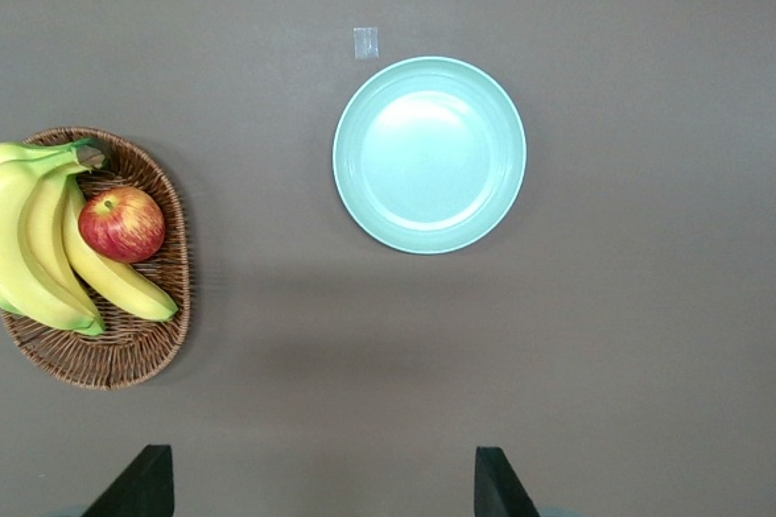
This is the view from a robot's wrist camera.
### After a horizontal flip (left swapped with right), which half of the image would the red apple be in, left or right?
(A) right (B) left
(A) right

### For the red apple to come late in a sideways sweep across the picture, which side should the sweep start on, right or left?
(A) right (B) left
(A) right

